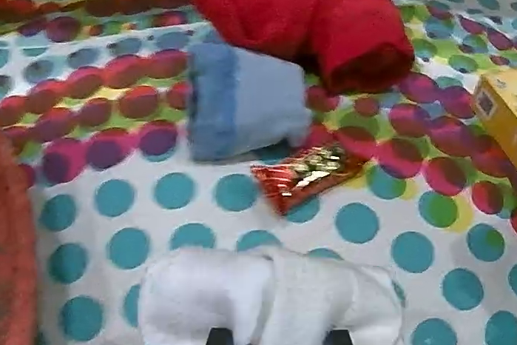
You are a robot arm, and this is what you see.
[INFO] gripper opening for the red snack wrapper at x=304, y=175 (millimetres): 24
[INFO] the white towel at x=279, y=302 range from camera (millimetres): 108
